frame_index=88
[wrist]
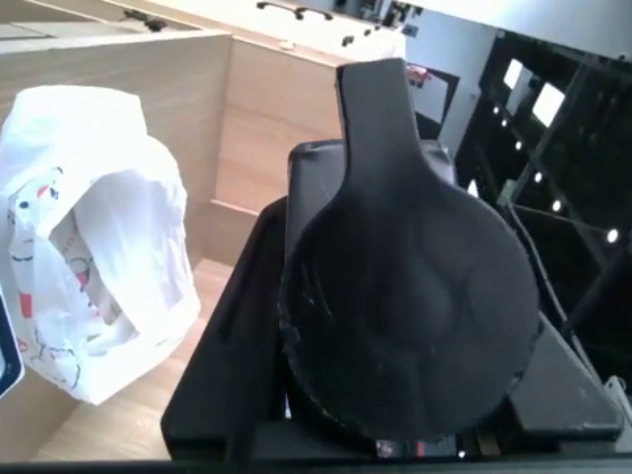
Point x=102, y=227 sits 0.504 metres from the camera.
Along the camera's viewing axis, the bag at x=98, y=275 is 0.517 metres out.
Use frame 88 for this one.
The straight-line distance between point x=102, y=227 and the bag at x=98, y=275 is 0.061 metres.
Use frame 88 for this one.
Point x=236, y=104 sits 0.806 metres from the camera.
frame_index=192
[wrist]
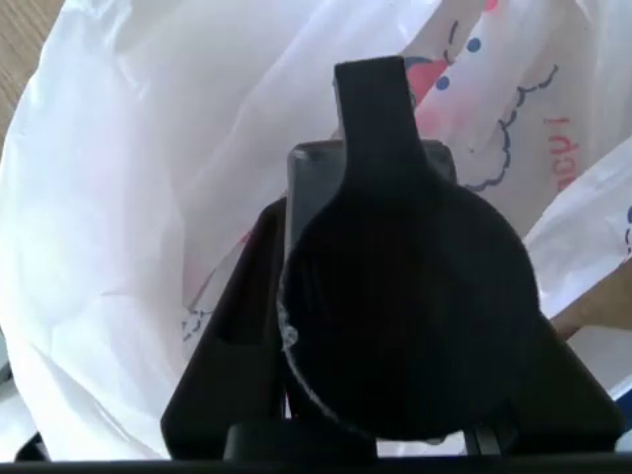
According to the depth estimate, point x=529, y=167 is 0.216 metres from the camera.
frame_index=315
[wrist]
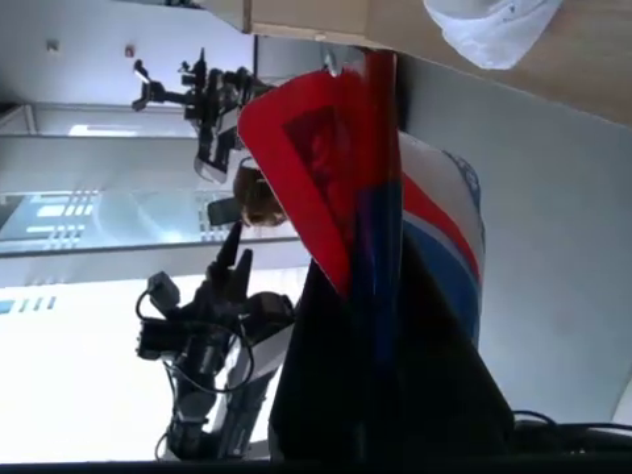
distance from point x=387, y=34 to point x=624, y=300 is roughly 0.933 metres
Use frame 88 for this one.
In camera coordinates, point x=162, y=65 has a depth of 0.553 metres.
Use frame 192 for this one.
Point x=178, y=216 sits 0.217 metres from the camera.
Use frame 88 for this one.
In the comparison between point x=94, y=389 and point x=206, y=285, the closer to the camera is point x=94, y=389.
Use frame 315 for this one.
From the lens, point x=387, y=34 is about 0.804 metres away.
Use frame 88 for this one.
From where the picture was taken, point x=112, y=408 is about 0.587 metres away.
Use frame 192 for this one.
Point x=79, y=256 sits 0.160 metres from the camera.
